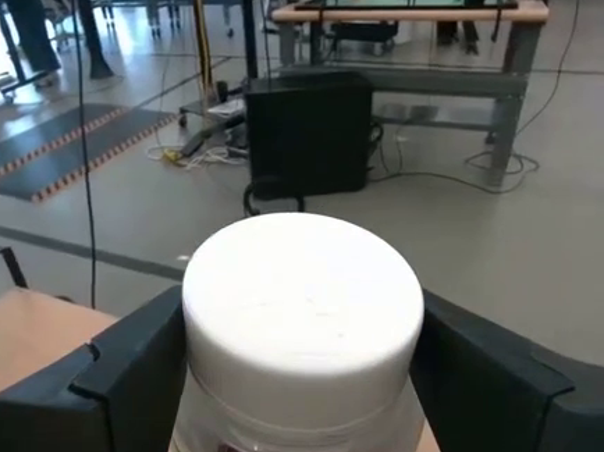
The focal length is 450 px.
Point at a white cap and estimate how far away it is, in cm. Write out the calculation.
Position in the image: (305, 301)
Endpoints: (187, 321), (420, 321)
Span in pixels = 420 − 187 = 233 px
Physical span ≈ 4.4 cm
Distance from the camera = focal length × physical span / span in pixels = 450 × 4.4 / 233 = 8.5 cm
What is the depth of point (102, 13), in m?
4.937
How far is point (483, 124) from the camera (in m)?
2.461
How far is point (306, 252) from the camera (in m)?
0.099
